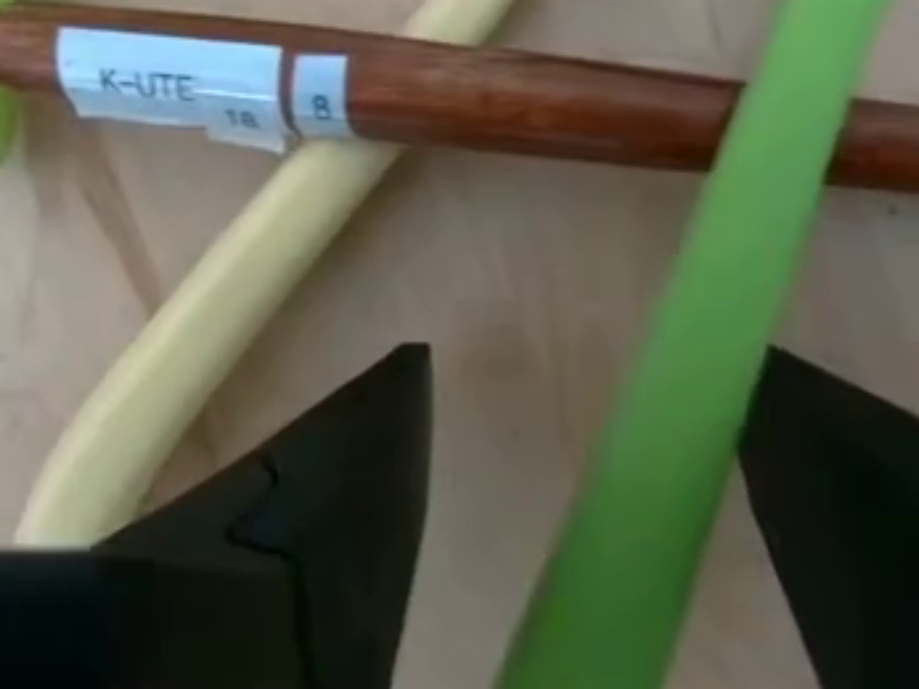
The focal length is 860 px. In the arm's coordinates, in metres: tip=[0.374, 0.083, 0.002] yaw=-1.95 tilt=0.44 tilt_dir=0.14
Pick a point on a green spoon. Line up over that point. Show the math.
Green spoon: pixel (607, 608)
Going straight down, the gripper lands at: (580, 373)
Offset right in the image ~ 0.007 m
Offset up in the image ~ -0.013 m
Image right, in the arm's axes = (cos(yaw), sin(yaw)) = (cos(-1.95), sin(-1.95)) = (-0.370, -0.929)
Image up, in the arm's axes = (-sin(yaw), cos(yaw)) = (0.929, -0.370)
Move = offset right * image right + offset up * image up = 0.007 * (-0.370, -0.929) + (-0.013) * (0.929, -0.370) = (-0.015, -0.002) m
New position = tip + move = (0.374, 0.083) + (-0.015, -0.002) = (0.359, 0.081) m
Distance to move = sqrt((-0.015)**2 + (-0.002)**2) = 0.015 m
Already lined up (within 0.02 m)? 0.015 < 0.02, so yes
